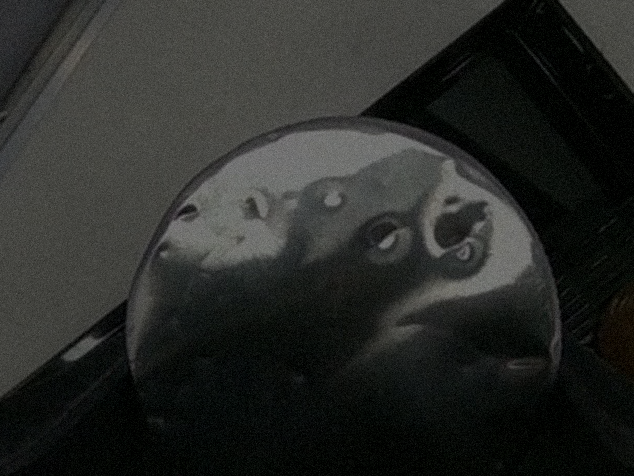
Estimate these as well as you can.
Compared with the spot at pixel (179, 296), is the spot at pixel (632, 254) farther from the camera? yes
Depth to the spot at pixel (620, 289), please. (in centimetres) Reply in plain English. The camera sees the spot at pixel (620, 289) at a depth of 33.1 centimeters.
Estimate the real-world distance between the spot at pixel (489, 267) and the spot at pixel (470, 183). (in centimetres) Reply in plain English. The vector from the spot at pixel (489, 267) to the spot at pixel (470, 183) has a length of 1.1 centimeters.
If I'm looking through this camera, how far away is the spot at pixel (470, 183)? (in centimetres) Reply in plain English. Measured from the camera, the spot at pixel (470, 183) is 10.1 centimeters away.
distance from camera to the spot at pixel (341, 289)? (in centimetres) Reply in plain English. The camera sees the spot at pixel (341, 289) at a depth of 10.1 centimeters.
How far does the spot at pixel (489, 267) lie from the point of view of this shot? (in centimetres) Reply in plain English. In camera coordinates, the spot at pixel (489, 267) has a depth of 10.0 centimeters.
